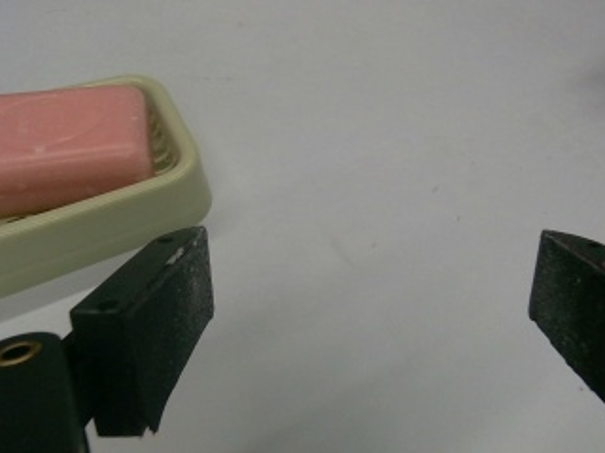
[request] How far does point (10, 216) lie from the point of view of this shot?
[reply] Point (10, 216) sits about 0.179 m away.
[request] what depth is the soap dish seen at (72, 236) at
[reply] 0.174 m from the camera.
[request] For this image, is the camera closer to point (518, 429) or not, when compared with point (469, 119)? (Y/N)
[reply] Y.
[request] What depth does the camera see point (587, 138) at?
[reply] Somewhere near 0.262 m.
